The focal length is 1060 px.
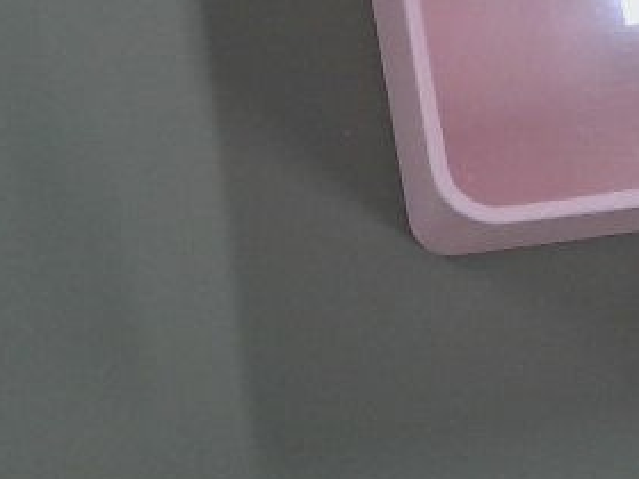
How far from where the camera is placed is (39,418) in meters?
0.327

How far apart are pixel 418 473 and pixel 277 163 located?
10.7 cm

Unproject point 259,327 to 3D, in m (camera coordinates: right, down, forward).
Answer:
(-0.019, 0.027, 0.335)

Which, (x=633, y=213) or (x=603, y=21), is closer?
(x=633, y=213)

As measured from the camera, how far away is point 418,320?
337mm

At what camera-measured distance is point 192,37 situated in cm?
35.0

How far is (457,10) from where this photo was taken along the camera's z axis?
0.354 metres

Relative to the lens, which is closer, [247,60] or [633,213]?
[633,213]

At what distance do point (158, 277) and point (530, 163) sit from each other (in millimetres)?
126

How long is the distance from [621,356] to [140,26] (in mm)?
190

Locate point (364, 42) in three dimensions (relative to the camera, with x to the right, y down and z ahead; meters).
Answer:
(0.015, -0.066, 0.352)

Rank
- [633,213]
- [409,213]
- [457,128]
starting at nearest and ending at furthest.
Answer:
[633,213]
[409,213]
[457,128]

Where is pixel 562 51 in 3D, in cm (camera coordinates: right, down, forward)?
(8.2, -6.4, 35.4)

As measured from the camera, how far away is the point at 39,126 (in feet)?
1.127

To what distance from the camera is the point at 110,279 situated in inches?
13.22

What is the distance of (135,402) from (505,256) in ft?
0.409

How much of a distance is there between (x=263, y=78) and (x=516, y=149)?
87 millimetres

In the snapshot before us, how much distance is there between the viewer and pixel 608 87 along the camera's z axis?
352 mm

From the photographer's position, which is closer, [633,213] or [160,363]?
[633,213]

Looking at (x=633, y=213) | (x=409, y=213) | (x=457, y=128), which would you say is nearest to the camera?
(x=633, y=213)

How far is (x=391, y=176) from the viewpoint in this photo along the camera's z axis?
34.5 cm

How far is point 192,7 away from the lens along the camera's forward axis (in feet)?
1.155

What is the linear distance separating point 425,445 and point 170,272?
0.316 ft
